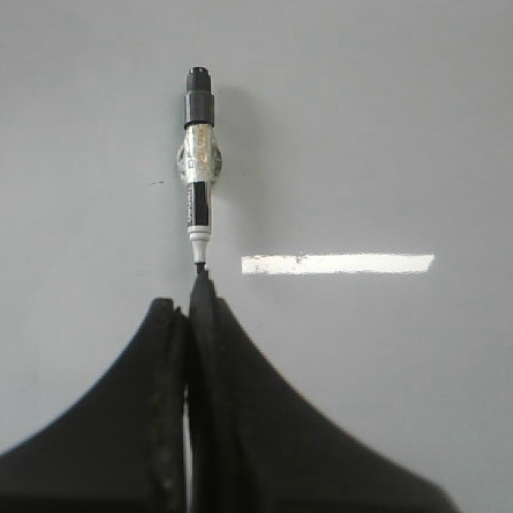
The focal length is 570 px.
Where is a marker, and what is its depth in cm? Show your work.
Pixel: (198, 156)
Edge pixels: (178, 170), (219, 170)
Size in the image = 219 - 178 = 41 px
Physical size ~ 2.7 cm
Distance from the camera = focal length * physical size / size in the image = 570 * 2.7 / 41 = 37.5 cm
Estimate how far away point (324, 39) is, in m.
0.396
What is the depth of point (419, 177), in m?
0.378
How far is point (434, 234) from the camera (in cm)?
37.1
